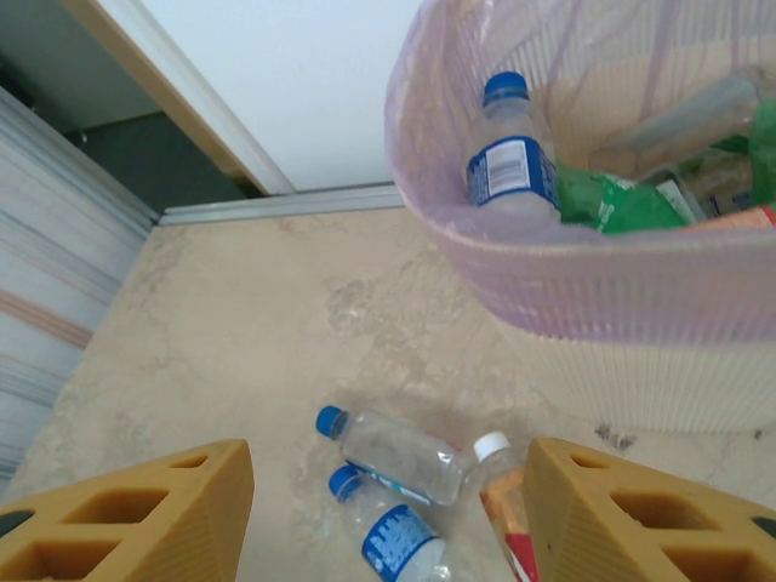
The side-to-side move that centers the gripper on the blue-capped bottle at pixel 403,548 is one centimetre to the right.
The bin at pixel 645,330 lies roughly seventeen centimetres from the fingertips.
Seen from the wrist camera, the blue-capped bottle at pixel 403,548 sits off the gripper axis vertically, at twenty-eight centimetres down.
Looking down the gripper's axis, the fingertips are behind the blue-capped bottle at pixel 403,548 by seventeen centimetres.
